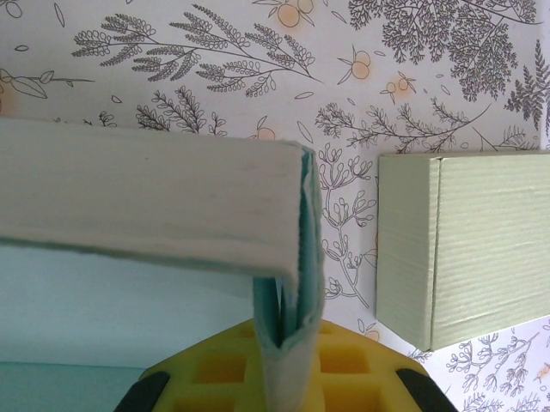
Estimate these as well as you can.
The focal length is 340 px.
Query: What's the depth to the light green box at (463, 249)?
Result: 17.0 cm.
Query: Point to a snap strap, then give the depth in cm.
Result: Not found.
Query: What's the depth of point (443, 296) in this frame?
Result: 17.0 cm.
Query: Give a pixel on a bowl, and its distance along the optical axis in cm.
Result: No bowl in this image.
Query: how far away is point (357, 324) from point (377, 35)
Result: 16.9 cm.
